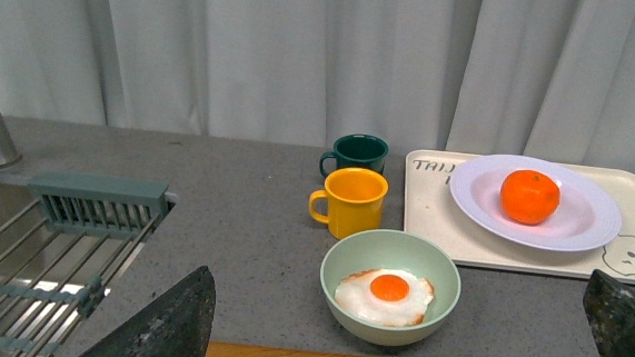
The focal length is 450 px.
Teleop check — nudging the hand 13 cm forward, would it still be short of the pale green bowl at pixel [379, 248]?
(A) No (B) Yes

B

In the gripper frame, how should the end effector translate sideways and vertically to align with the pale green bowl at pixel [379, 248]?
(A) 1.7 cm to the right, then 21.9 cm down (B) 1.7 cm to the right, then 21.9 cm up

A

